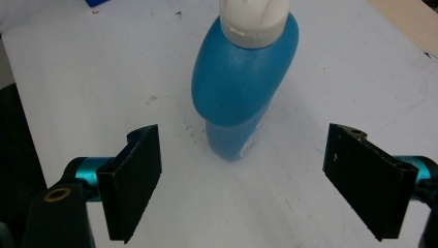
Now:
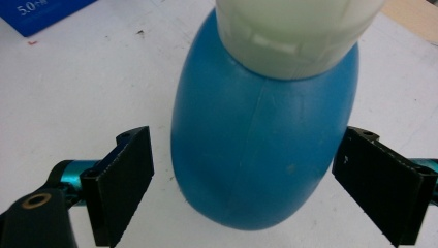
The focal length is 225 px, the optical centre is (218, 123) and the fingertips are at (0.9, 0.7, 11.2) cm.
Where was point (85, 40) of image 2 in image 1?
[135, 14]
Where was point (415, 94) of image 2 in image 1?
[397, 93]
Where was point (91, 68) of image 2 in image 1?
[137, 38]
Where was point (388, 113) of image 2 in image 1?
[370, 105]
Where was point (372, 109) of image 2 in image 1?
[356, 100]
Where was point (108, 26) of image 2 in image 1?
[154, 4]
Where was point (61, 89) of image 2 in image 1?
[113, 51]
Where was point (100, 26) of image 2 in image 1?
[148, 3]
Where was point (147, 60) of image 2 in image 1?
[181, 36]
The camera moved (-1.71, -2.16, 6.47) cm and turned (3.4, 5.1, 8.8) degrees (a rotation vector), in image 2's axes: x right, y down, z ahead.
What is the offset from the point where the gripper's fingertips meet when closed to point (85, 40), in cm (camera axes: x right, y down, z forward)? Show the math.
Same point in image 1: (135, 14)
Lens distortion: small
Without the rotation = (135, 14) rotated by (-3.4, -5.1, -8.8) degrees = (99, 42)
Shift in x = 99 - 85 = 14 px
Pixels from centre = 99 - 218 = -119 px
Depth = (focal length * move right - pixels from centre * move ahead) / shift = (225 * (-1.71) - (-119) * 6.47) / 14 = (-384.75 - (-769.93)) / 14 = 385.18 / 14 = 27.5 cm
Right of the camera ≈ -16.5 cm
Down from the camera ≈ -10.2 cm
From the fingertips = (right, down, depth) - fingertips = (-16.5, -10.2, 27.5) - (0.9, 0.7, 11.2) = (-17.4, -10.9, 16.3) cm
Between the fingers? no
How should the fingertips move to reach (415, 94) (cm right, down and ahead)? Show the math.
Same point in image 1: (397, 93)
Lens distortion: small
Without the rotation = (397, 93) rotated by (-3.4, -5.1, -8.8) degrees = (360, 84)
Shift in x = 360 - 415 = -55 px
Pixels from centre = 360 - 218 = 142 px
Depth = (focal length * move right - pixels from centre * move ahead) / shift = (225 * (-1.71) - 142 * 6.47) / (-55) = (-384.75 - 918.74) / (-55) = -1303.49 / (-55) = 23.7 cm
Right of the camera ≈ 21.0 cm
Down from the camera ≈ -3.1 cm
From the fingertips = (right, down, depth) - fingertips = (21.0, -3.1, 23.7) - (0.9, 0.7, 11.2) = (20.1, -3.8, 12.5) cm
Between the fingers? no
